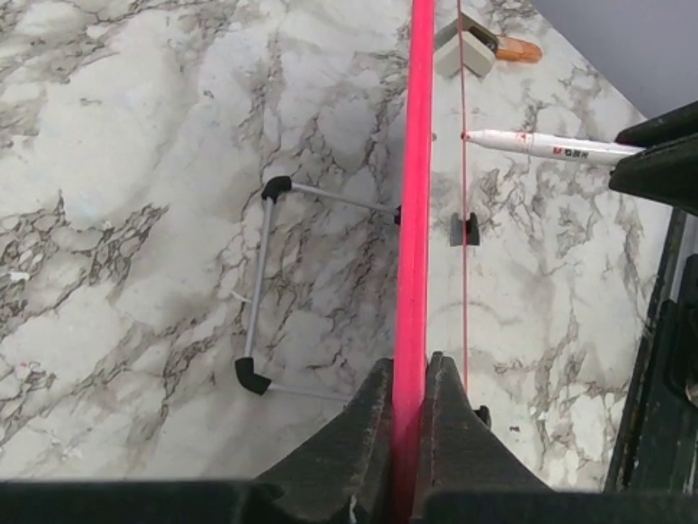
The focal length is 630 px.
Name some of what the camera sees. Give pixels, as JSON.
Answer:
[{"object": "wire stand", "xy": [290, 287]}]

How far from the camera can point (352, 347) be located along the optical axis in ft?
1.382

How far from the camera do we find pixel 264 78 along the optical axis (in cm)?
50.1

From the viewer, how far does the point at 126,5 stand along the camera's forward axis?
1.553 ft

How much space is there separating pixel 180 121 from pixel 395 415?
15.00 inches

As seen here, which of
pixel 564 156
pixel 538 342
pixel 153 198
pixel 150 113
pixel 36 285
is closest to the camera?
pixel 564 156

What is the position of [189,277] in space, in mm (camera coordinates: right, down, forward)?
(-94, 10, 396)

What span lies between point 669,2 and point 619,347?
43.9 centimetres

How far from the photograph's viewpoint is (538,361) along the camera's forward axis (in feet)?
1.606

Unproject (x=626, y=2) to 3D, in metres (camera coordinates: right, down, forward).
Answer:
(0.336, -0.316, 0.727)

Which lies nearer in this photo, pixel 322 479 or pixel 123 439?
pixel 322 479

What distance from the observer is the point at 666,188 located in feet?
0.819

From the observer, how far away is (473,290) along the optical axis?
0.493 meters

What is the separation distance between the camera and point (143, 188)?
41.2cm

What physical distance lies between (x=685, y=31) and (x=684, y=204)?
0.587m

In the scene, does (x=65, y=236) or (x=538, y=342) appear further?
(x=538, y=342)

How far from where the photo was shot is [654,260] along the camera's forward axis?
62.8cm

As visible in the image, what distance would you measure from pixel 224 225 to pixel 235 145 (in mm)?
68
